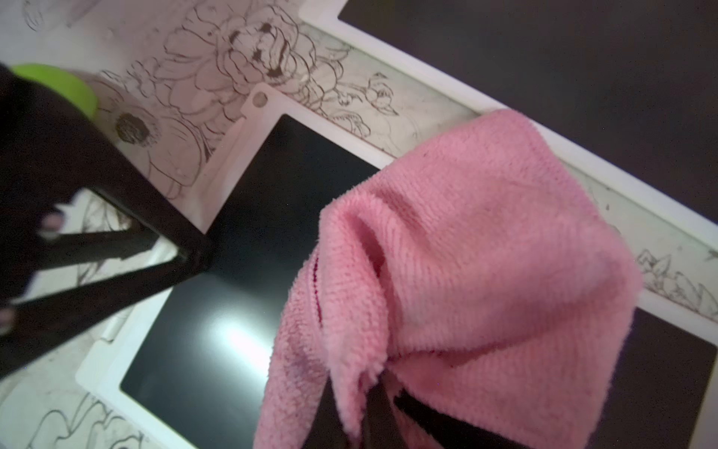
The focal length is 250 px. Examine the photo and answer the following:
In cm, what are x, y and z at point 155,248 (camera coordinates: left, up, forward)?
(9.8, -1.3, 12.5)

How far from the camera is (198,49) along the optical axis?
0.148 meters

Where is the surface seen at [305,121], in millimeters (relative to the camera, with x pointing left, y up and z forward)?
(25, 49, 134)

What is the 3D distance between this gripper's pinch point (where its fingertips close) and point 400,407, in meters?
0.024

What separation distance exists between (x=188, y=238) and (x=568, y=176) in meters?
0.154

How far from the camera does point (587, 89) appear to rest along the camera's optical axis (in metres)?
0.123

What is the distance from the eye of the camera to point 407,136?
0.128m

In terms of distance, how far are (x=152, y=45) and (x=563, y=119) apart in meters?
0.231

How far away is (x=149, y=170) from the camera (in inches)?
5.40

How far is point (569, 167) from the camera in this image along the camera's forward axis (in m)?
0.119

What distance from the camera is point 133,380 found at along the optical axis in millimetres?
118

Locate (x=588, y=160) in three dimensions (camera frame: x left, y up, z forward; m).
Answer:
(-0.110, 0.026, 0.118)

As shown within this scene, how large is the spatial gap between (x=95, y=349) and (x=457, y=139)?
0.632ft

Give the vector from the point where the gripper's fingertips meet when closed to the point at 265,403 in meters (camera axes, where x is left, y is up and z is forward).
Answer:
(0.034, -0.015, 0.002)

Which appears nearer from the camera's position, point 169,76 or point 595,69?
point 595,69

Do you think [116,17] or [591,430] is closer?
[591,430]

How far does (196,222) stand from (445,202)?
0.121 metres

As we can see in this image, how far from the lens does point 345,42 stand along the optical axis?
0.462 feet

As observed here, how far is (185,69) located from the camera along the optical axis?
147 mm

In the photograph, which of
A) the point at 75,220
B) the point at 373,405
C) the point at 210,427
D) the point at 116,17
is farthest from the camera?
the point at 116,17

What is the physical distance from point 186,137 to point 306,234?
0.086 m

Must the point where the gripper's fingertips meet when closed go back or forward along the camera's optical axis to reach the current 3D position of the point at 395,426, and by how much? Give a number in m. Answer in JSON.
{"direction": "back", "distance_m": 0.034}

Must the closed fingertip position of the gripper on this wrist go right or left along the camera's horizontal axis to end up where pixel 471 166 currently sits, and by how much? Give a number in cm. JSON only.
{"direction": "right", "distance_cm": 4.8}

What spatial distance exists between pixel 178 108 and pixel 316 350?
143mm

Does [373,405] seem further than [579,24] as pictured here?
No

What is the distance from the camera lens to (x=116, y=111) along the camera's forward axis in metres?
0.145

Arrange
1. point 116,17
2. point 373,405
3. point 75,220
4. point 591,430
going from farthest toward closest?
1. point 116,17
2. point 75,220
3. point 591,430
4. point 373,405
